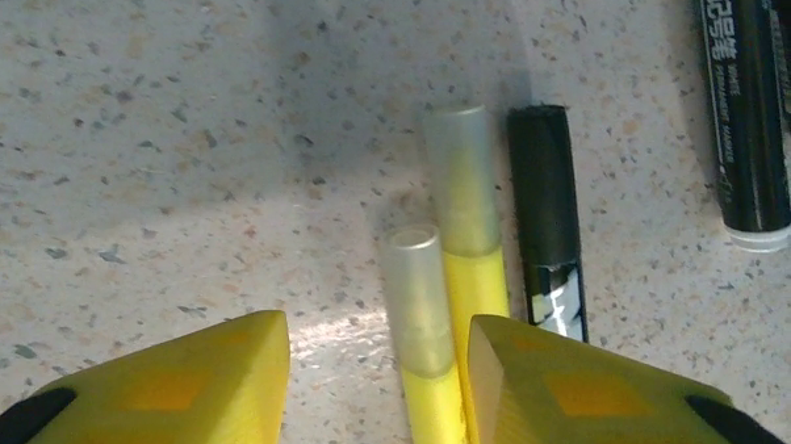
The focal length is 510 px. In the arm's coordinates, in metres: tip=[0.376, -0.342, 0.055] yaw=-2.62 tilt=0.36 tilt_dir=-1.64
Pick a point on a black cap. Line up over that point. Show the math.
Black cap: pixel (538, 128)
Spot straight below the gripper: (346, 260)
Gap right in the image ≈ 0.044 m
Gap up in the image ≈ 0.035 m
Image right, in the arm's axes = (cos(yaw), sin(yaw)) = (cos(-2.62), sin(-2.62)) = (-0.867, -0.498)
Image up, in the arm's axes = (-sin(yaw), cos(yaw)) = (0.498, -0.867)
Move = gap right × image right + gap up × image up = 0.044 × (-0.867, -0.498) + 0.035 × (0.498, -0.867) = (-0.021, -0.052) m
Target = tip + move = (0.376, -0.342) + (-0.021, -0.052) = (0.355, -0.394) m
Length of the move = √((-0.021)² + (-0.052)²) = 0.056 m
Lined up before moving (within 0.02 m)? 0.056 ≥ 0.02, so no
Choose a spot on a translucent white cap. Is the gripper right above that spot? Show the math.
Translucent white cap: pixel (413, 264)
Spot straight below the gripper: (346, 260)
Gap right in the image ≈ 0.016 m
Gap up in the image ≈ 0.001 m
Image right, in the arm's axes = (cos(yaw), sin(yaw)) = (cos(-2.62), sin(-2.62)) = (-0.867, -0.498)
Image up, in the arm's axes = (-sin(yaw), cos(yaw)) = (0.498, -0.867)
Move = gap right × image right + gap up × image up = 0.016 × (-0.867, -0.498) + 0.001 × (0.498, -0.867) = (-0.013, -0.009) m
Target = tip + move = (0.376, -0.342) + (-0.013, -0.009) = (0.363, -0.351) m
Length of the move = √((-0.013)² + (-0.009)²) = 0.016 m
Lined up (within 0.02 m)? 0.016 < 0.02, so yes
